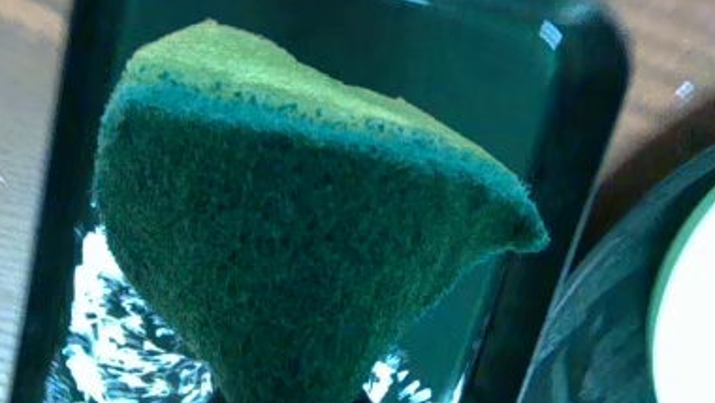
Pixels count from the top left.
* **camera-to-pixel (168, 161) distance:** 6 cm
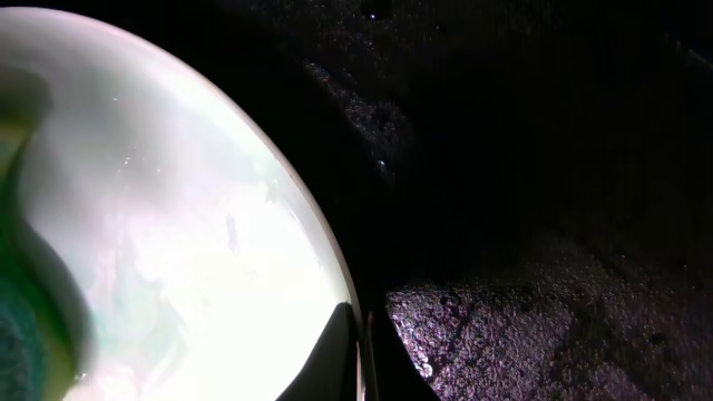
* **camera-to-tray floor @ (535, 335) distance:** 10 cm
